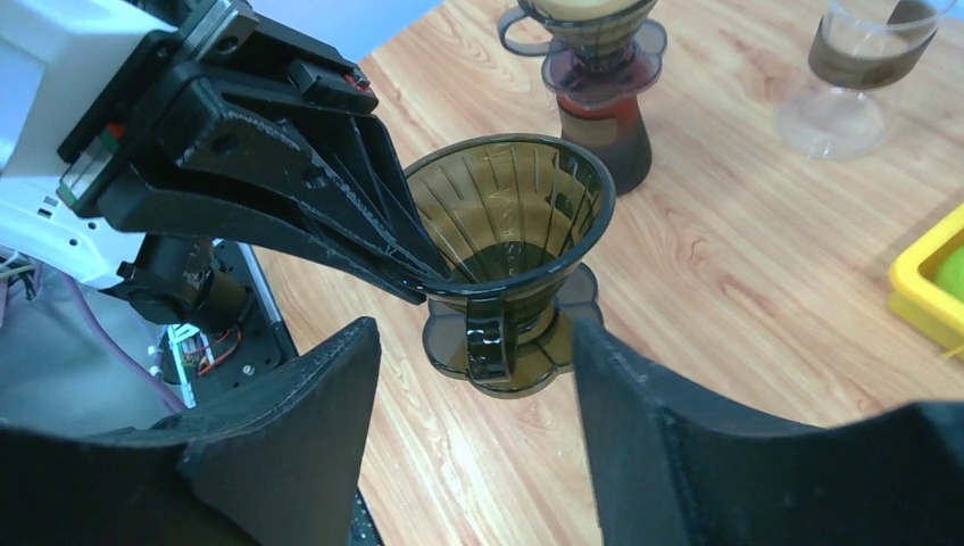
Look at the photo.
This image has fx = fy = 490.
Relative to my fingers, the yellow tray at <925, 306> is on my right.
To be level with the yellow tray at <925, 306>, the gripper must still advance 10.2 cm.
